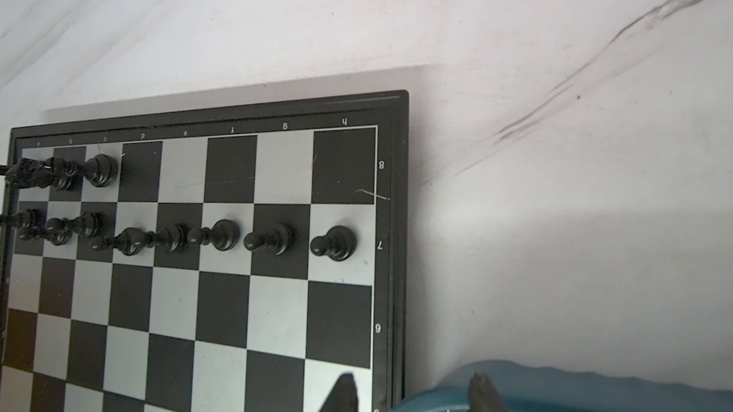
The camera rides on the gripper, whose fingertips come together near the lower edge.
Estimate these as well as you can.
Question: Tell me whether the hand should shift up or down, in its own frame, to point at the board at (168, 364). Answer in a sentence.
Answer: In the gripper frame, the vertical direction toward the board at (168, 364) is down.

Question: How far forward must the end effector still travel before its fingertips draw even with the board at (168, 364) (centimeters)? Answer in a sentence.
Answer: The approach depth from the fingertips to the board is about 8.8 cm.

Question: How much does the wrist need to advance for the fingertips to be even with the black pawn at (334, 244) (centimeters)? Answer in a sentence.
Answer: The black pawn at (334, 244) lies ahead of the gripper tips, along the gripper axis, by 7.9 cm.

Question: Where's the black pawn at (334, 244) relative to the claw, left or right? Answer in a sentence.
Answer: Relative to the end effector, the black pawn at (334, 244) falls on the left.

